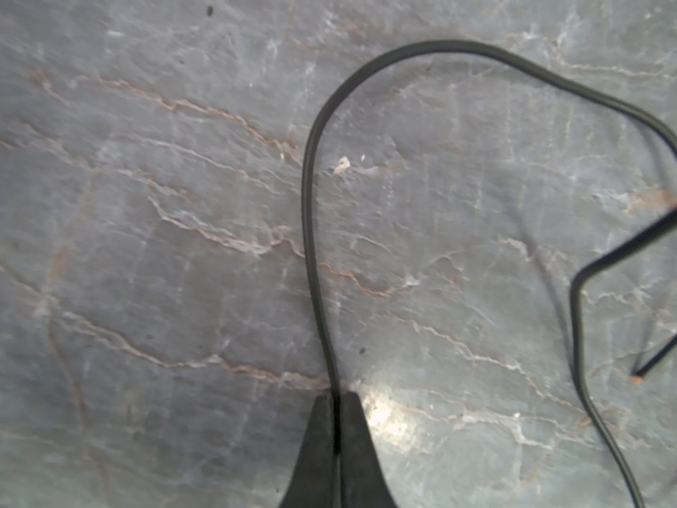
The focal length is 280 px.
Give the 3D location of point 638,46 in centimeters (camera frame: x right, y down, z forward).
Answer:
(11.3, -7.3, 11.0)

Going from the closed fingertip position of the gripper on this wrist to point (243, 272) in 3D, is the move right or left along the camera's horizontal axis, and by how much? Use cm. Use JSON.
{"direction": "left", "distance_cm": 2.7}

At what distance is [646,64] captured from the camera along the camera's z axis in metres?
0.112

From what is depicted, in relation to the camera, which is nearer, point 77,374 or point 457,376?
point 77,374

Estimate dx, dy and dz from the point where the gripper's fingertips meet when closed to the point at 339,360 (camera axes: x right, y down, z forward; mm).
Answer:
(4, -16, 4)

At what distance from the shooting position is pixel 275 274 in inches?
3.62

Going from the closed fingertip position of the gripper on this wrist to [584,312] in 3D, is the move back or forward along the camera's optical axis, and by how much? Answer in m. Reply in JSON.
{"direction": "forward", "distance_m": 0.022}

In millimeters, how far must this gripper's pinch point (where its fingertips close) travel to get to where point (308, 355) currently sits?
19

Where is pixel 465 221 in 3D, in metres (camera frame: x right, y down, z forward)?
(0.045, -0.011, 0.103)

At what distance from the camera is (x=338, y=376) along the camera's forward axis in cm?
9.9

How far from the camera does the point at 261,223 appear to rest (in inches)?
3.53

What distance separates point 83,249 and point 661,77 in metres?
0.211

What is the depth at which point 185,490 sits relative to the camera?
0.093 m

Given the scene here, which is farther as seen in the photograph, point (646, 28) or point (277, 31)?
point (646, 28)

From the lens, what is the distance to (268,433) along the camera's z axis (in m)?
0.096

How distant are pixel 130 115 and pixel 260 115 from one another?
37mm

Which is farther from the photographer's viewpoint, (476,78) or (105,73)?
(476,78)

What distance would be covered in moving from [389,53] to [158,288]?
3.96 inches

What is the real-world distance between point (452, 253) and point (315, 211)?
51 millimetres

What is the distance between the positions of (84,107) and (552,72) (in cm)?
15.2

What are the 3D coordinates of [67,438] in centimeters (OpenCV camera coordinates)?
(-8.2, 5.2, 8.5)

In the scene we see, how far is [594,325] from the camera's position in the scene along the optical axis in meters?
0.118

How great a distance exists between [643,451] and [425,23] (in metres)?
0.187

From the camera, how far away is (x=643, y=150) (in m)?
0.115

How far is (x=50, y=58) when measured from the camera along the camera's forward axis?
75mm
